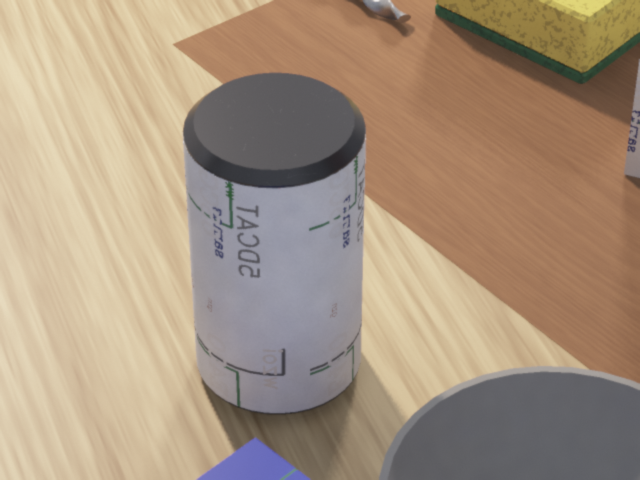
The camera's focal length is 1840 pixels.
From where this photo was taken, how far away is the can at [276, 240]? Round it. 65 centimeters.
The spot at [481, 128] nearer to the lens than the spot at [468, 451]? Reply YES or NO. NO.
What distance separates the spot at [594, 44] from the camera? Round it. 87 centimeters.
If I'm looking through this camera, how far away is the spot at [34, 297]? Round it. 77 centimeters.
